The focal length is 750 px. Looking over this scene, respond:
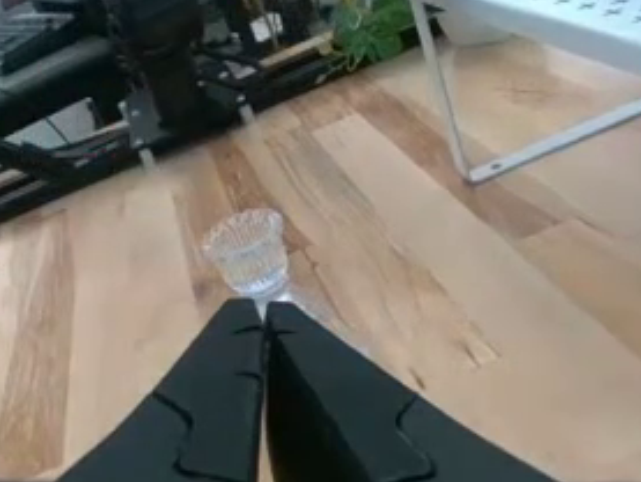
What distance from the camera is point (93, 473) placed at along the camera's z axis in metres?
0.059

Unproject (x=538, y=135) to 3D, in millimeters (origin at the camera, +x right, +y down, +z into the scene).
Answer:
(141, -71, 528)

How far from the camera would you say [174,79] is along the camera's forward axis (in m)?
0.725

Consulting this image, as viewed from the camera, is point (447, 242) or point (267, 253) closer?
point (267, 253)

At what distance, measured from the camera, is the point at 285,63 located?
823mm

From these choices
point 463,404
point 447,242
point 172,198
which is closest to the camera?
point 463,404

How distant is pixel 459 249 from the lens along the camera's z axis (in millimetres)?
444

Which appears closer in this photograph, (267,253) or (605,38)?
(605,38)

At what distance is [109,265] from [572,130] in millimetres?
345

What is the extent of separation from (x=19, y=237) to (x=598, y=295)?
0.528 m

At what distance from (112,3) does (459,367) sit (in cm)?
48.0

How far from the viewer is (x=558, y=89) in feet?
1.910

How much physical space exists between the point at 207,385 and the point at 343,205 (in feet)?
1.509

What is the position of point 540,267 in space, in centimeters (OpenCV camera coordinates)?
(10.9, 1.3, 40.7)

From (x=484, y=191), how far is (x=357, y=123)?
0.627 feet

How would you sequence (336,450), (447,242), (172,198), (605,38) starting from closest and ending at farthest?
1. (336,450)
2. (605,38)
3. (447,242)
4. (172,198)

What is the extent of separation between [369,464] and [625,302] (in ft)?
1.079

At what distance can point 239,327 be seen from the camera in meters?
0.094

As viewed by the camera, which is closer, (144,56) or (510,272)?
(510,272)

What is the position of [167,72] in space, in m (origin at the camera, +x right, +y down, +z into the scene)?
(-0.151, -0.165, 0.720)

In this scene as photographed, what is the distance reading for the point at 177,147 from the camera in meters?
0.763

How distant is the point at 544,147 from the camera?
51.2 centimetres

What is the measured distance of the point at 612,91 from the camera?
0.550 meters
